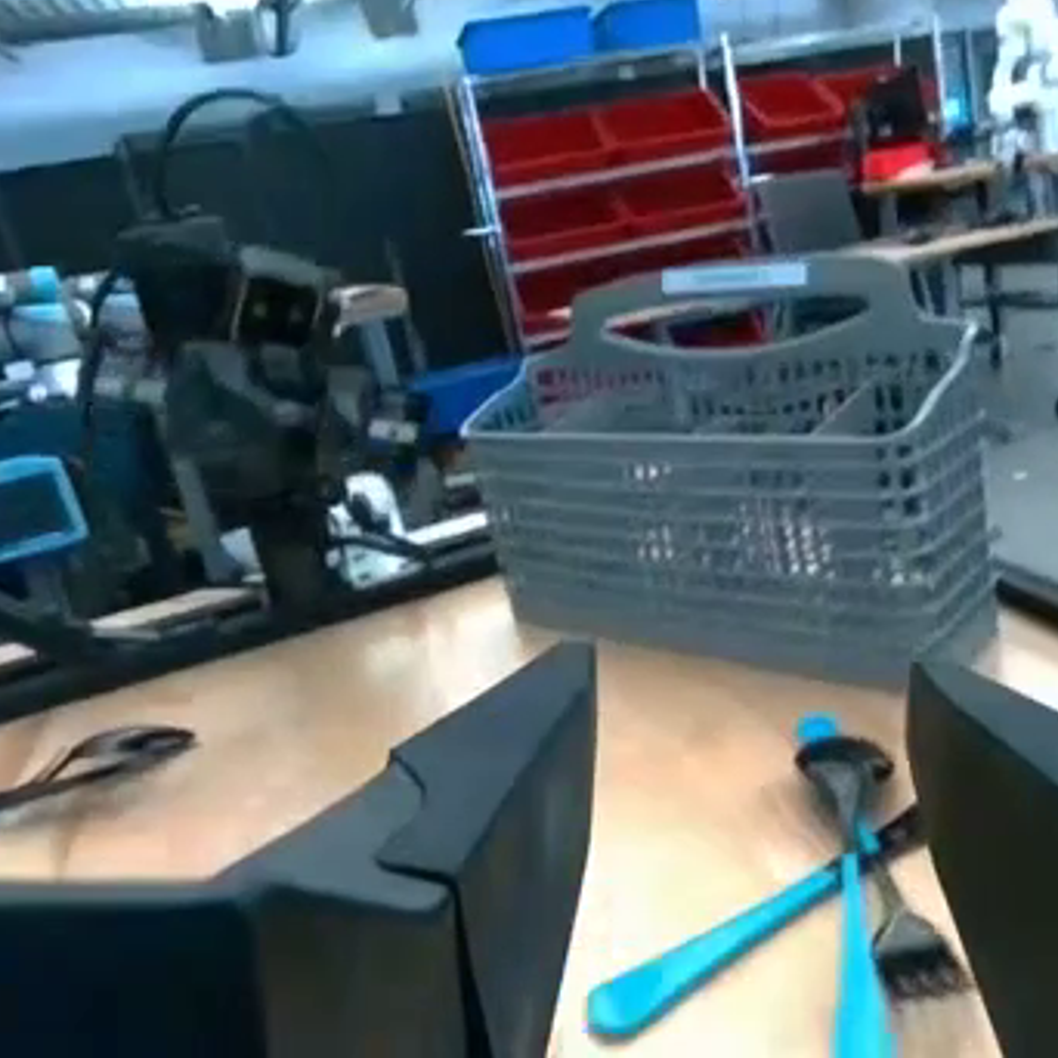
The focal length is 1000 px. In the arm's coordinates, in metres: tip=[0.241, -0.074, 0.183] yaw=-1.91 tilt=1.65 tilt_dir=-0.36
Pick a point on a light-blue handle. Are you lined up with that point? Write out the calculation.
Light-blue handle: pixel (632, 1000)
Going straight down, the gripper lands: below the picture
Error right in the picture ≈ -0.065 m
Error up in the picture ≈ 0.171 m
Picture right, in the arm's axes = (cos(yaw), sin(yaw)) = (cos(-1.91), sin(-1.91)) = (-0.333, -0.943)
Picture up, in the arm's axes = (-sin(yaw), cos(yaw)) = (0.943, -0.333)
Move = error right * picture right + error up * picture up = -0.065 * (-0.333, -0.943) + 0.171 * (0.943, -0.333) = (0.183, 0.004) m
Target = tip + move = (0.241, -0.074) + (0.183, 0.004) = (0.424, -0.070) m
Length of the move = sqrt(0.183^2 + 0.004^2) = 0.183 m
Lined up (within 0.02 m)? 0.183 >= 0.02, so no
